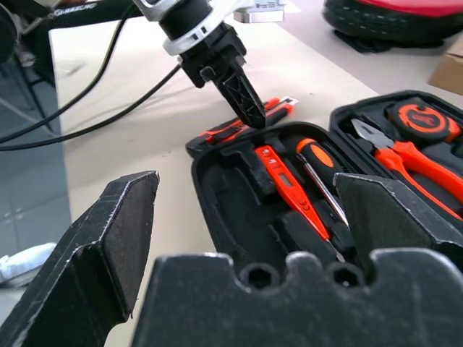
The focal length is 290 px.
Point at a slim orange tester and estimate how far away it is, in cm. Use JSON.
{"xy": [286, 191], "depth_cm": 23.7}
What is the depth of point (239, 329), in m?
0.04
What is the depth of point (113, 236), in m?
0.06
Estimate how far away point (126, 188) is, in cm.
7.4
